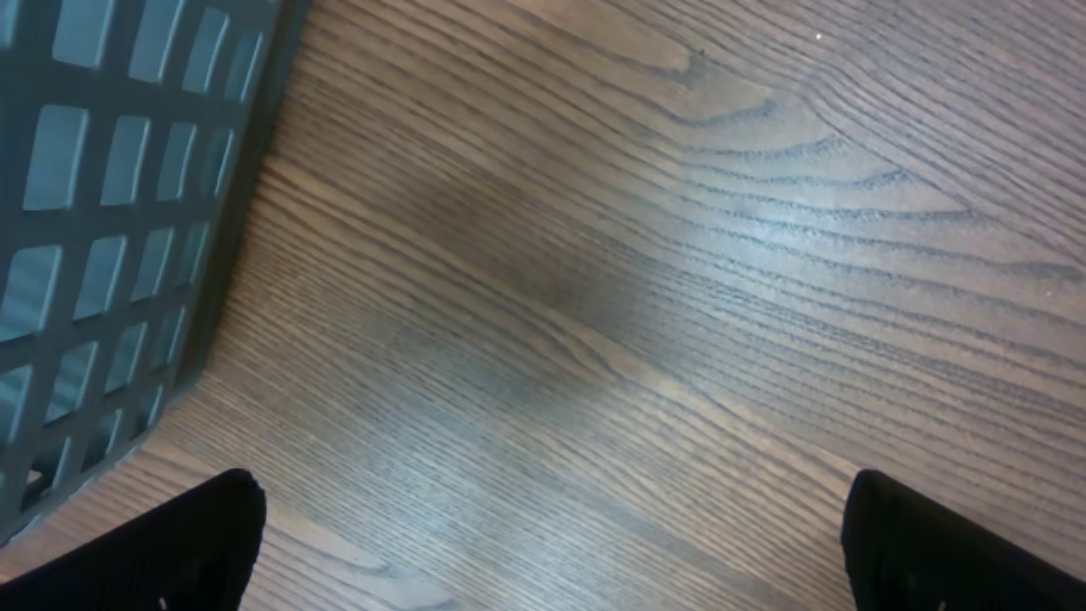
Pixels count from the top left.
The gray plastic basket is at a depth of 6.1 inches.
